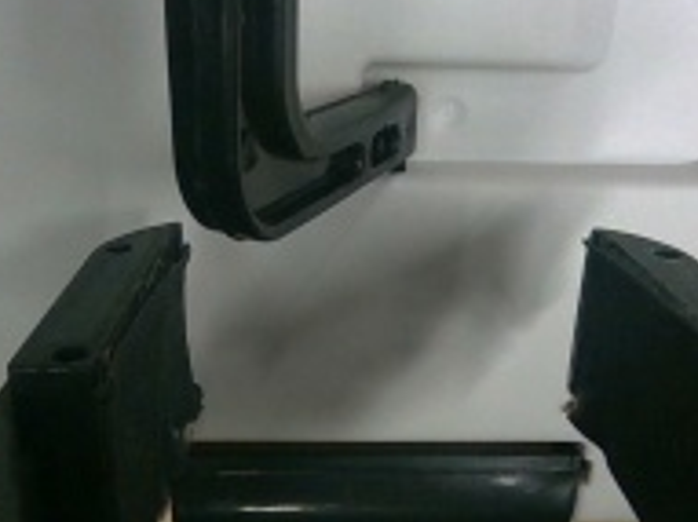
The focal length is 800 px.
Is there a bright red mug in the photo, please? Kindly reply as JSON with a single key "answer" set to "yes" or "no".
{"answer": "no"}

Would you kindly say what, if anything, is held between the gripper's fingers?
Nothing is held between the gripper's fingers.

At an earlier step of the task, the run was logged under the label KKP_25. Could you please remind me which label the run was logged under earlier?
The run was logged under the label KKP_25.

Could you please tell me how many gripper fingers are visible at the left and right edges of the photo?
There are two gripper fingers visible at the edges.

Depth order question: does pixel x=458, y=12 come after the black handle @ x=243, y=45 going away from the camera? Return a boolean.
True

The black handle @ x=243, y=45 to pixel x=535, y=169, how far?
Roughly 63 mm

